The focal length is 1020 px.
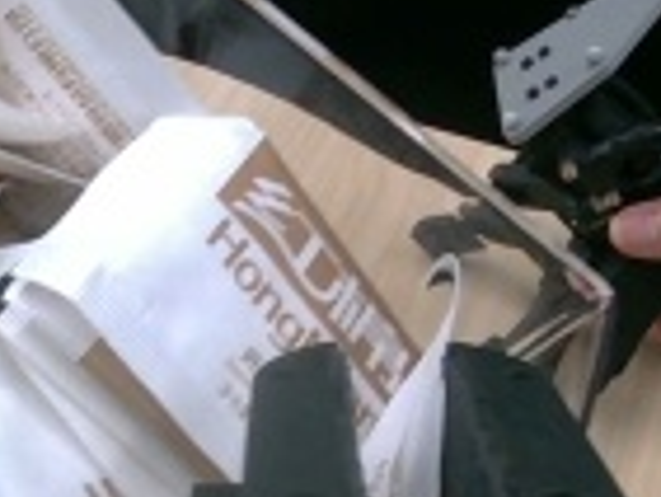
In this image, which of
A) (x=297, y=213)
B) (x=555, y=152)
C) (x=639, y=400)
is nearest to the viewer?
(x=297, y=213)

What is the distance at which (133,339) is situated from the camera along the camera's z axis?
0.395 feet

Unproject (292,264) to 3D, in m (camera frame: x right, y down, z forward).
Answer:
(-0.005, 0.003, 0.143)

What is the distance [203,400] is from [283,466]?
0.047 metres

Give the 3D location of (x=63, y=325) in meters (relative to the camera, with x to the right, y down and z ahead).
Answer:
(-0.032, 0.009, 0.119)

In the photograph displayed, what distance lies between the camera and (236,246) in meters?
0.138

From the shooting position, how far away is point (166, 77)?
0.154 meters

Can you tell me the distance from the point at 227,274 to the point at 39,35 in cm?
4.9

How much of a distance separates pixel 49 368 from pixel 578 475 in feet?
0.217

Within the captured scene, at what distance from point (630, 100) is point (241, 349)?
0.282 meters

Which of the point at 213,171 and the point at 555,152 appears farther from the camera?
the point at 555,152

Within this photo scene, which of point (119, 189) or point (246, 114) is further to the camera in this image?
point (246, 114)

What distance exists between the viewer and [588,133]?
368mm

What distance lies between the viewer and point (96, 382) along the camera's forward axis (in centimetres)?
12.1

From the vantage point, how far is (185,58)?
15.3 centimetres

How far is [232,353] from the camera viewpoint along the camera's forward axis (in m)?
0.131

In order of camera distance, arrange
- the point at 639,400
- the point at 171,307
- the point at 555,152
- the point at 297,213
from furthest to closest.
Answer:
the point at 639,400 → the point at 555,152 → the point at 297,213 → the point at 171,307

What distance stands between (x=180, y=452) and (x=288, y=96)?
5.7 cm

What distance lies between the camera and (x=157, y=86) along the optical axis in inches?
6.10

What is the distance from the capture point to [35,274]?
0.390ft

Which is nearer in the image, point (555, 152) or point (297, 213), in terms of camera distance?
point (297, 213)

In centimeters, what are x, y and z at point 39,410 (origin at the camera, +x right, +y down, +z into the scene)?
(-3.4, 1.9, 11.8)

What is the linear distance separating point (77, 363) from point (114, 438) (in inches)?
0.40
